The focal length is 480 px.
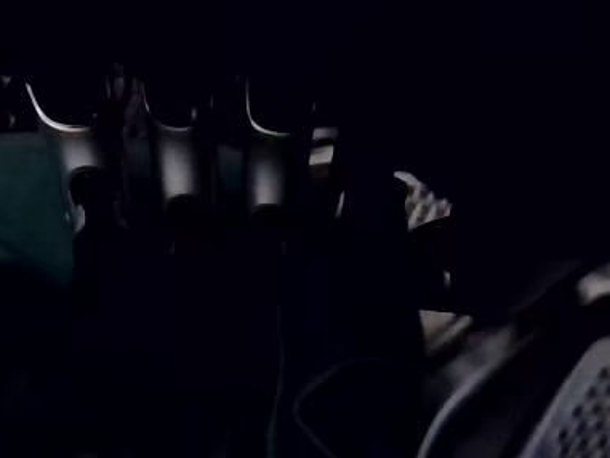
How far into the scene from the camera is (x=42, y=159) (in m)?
0.083

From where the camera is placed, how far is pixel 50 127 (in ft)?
0.251

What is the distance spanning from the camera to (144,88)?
0.071m

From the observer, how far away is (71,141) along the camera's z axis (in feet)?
0.252

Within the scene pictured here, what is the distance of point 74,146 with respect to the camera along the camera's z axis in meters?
0.077

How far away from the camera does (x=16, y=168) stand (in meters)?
0.082

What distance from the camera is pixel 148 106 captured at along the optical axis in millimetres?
75

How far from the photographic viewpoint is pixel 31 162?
82 mm
